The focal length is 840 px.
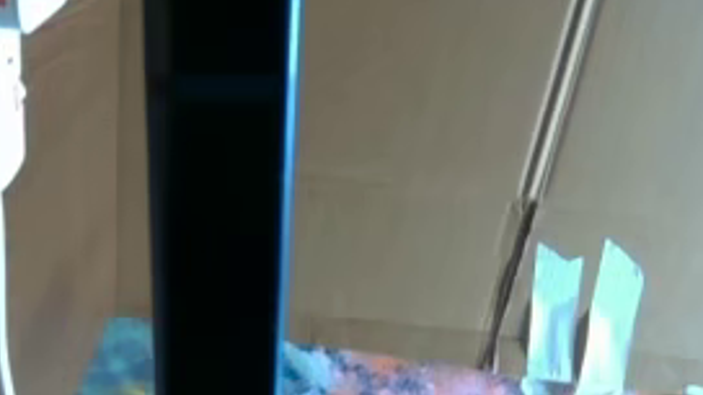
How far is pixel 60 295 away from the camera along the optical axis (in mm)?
698

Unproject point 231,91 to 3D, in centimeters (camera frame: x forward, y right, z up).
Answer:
(5.4, -0.8, 0.7)

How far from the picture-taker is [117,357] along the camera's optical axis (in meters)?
0.999

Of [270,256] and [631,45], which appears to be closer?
[270,256]

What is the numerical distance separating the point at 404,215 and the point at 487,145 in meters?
0.113

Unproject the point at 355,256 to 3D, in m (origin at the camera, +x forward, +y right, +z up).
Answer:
(0.943, 0.001, -0.067)

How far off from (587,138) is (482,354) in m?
0.279

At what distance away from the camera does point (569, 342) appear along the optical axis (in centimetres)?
98.7

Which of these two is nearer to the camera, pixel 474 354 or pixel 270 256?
pixel 270 256

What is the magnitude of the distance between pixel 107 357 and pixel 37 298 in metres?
0.378

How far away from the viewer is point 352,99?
86.3 centimetres

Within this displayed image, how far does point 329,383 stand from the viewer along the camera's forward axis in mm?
1028

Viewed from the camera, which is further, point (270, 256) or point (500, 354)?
point (500, 354)

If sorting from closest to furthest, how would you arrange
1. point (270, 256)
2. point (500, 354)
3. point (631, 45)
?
point (270, 256)
point (631, 45)
point (500, 354)

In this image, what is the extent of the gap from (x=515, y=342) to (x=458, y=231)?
0.160m

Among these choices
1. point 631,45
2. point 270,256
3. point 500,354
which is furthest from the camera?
point 500,354

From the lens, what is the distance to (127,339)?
993 millimetres

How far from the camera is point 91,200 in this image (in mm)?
775

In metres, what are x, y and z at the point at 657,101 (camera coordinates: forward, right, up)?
(0.869, 0.291, 0.091)

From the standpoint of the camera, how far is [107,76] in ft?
2.545

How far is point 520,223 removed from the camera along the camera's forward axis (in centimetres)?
92.4

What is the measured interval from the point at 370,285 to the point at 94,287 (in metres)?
0.310
